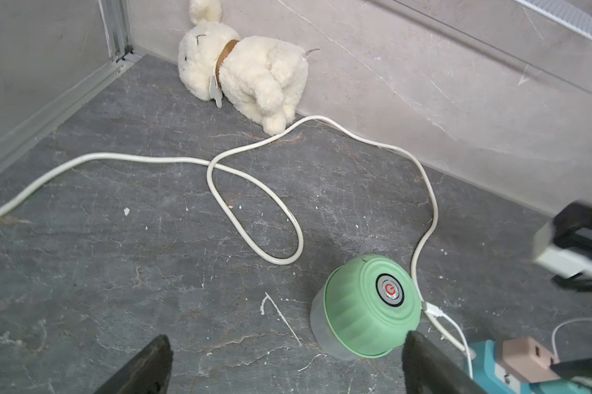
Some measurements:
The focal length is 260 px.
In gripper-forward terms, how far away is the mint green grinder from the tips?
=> 10.6 centimetres
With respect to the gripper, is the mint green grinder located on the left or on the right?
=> right
